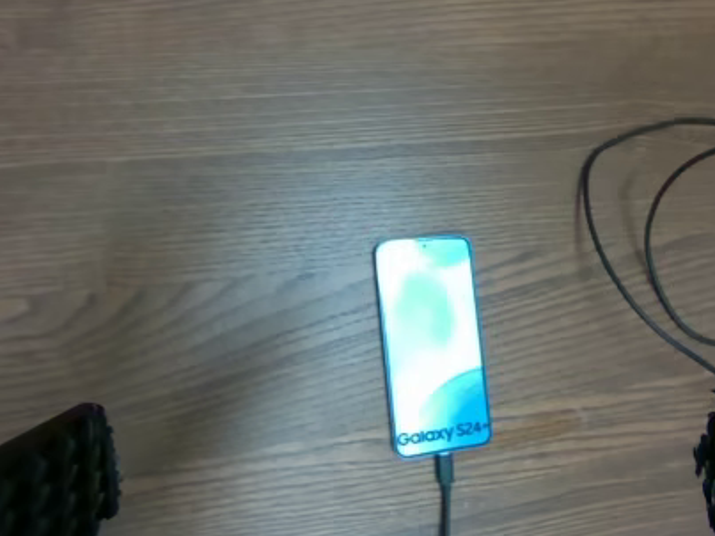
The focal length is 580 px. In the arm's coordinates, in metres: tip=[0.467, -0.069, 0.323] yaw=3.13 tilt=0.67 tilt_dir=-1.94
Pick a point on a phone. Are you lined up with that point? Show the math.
Phone: pixel (423, 265)
Going straight down, the gripper lands at: (262, 350)
Gap right in the picture ≈ 0.115 m
Gap up in the picture ≈ 0.064 m
Picture right, in the arm's axes = (cos(yaw), sin(yaw)) = (cos(3.13), sin(3.13)) = (-1.000, 0.012)
Picture up, in the arm's axes = (-sin(yaw), cos(yaw)) = (-0.012, -1.000)
Move = gap right · picture right + gap up · picture up = 0.115 · (-1.000, 0.012) + 0.064 · (-0.012, -1.000) = (-0.116, -0.063) m
Goal = tip + move = (0.467, -0.069) + (-0.116, -0.063) = (0.351, -0.132) m
Distance to move = √((-0.116)² + (-0.063)²) = 0.132 m
Lined up (within 0.02 m)? 0.132 ≥ 0.02, so no
